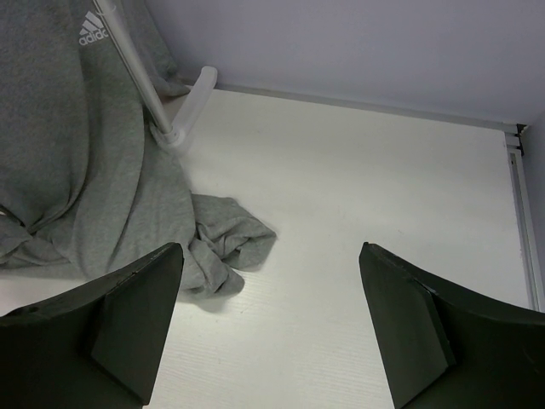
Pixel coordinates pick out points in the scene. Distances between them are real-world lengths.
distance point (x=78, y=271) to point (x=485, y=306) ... 52 cm
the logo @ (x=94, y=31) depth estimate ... 45 cm
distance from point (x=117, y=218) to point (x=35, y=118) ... 18 cm
